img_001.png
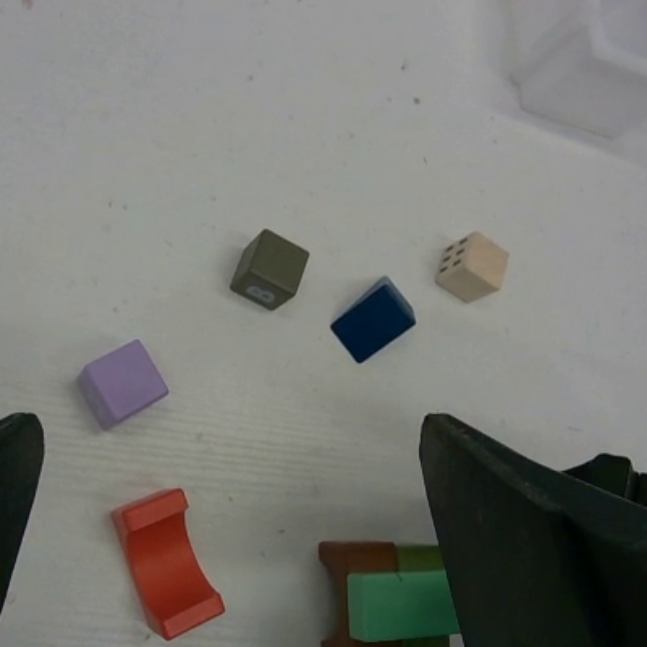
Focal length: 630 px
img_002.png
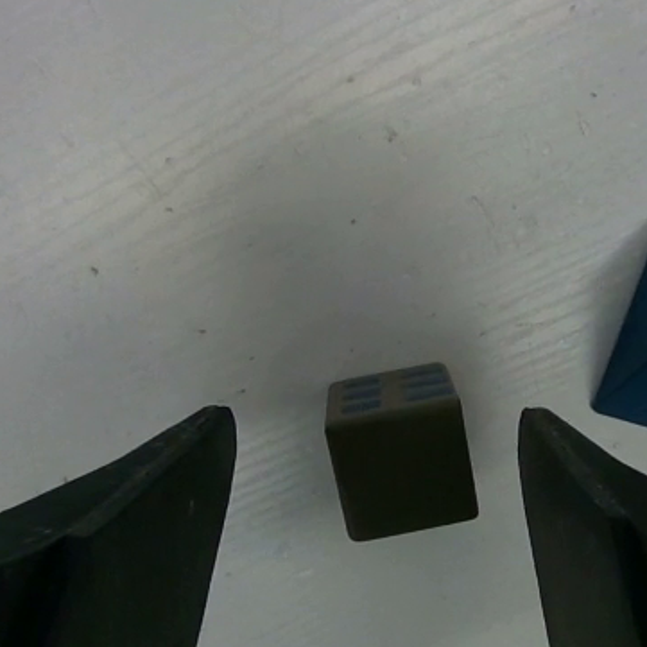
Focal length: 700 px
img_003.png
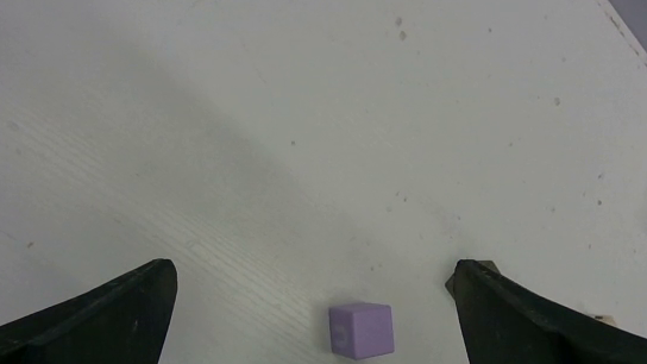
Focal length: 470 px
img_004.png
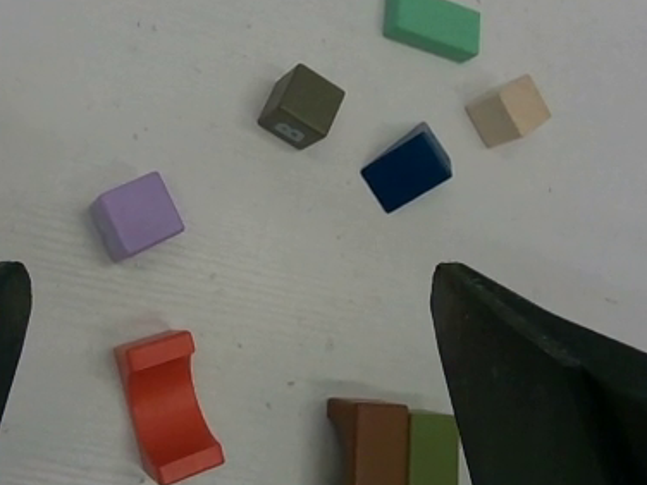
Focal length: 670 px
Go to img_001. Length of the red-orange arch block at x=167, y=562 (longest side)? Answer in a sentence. I make the red-orange arch block at x=167, y=562 about 5.9 cm.
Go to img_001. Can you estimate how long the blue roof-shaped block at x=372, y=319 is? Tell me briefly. Estimated 4.4 cm.
